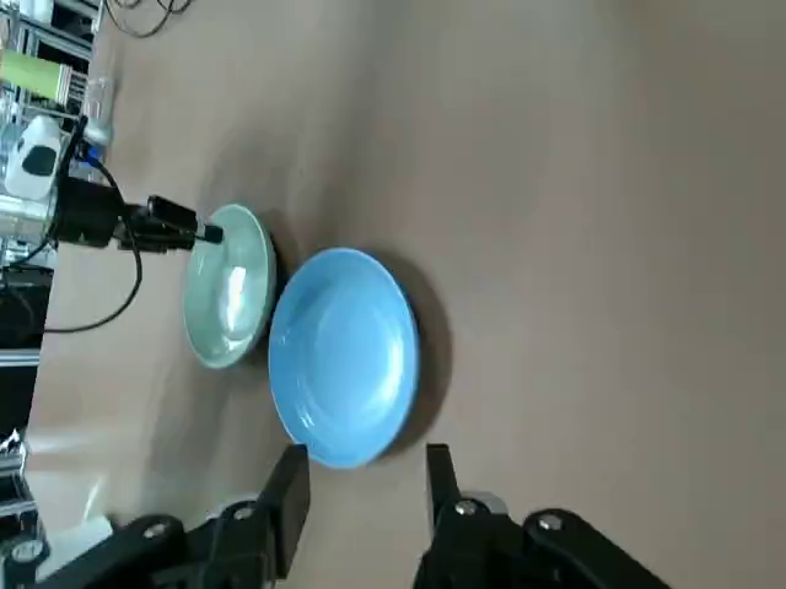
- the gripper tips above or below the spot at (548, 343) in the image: below
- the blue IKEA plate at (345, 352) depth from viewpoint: 18.0 inches
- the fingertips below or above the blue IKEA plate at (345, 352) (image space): below
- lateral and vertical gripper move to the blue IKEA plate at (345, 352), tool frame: left 1.6 inches; down 1.3 inches
